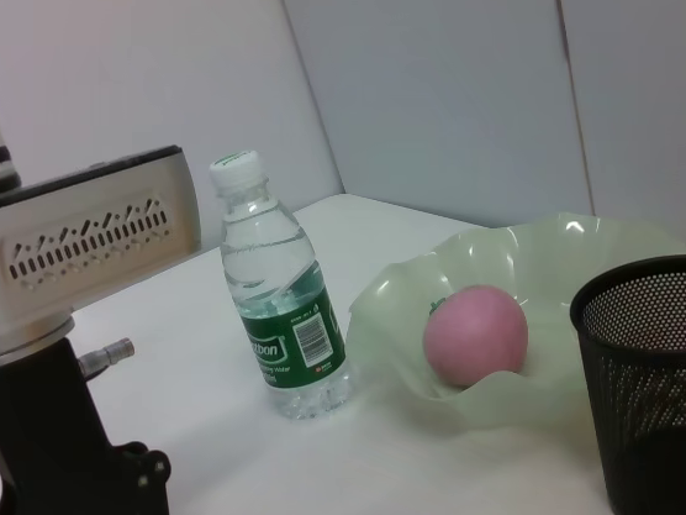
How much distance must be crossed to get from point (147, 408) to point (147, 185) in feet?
1.074

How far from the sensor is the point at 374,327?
50.1cm

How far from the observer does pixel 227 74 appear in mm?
859

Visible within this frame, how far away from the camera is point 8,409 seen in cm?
28.7

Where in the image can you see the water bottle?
(278, 319)

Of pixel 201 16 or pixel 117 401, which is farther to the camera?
pixel 201 16

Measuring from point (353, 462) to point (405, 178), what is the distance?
1.399 ft

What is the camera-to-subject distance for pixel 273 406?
526 millimetres

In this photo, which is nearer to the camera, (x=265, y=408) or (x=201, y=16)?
(x=265, y=408)

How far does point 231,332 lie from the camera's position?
658mm

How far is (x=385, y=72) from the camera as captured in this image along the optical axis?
0.755 meters

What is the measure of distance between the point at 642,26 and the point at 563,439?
0.890 feet

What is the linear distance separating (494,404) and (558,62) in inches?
11.27

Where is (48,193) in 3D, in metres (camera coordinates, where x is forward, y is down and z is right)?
(0.267, -0.023, -0.103)

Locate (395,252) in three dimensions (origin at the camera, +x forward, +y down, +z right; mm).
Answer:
(720, -5, 51)

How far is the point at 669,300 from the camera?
0.348 m

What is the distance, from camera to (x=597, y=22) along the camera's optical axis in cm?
51.6

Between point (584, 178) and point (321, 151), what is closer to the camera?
point (584, 178)
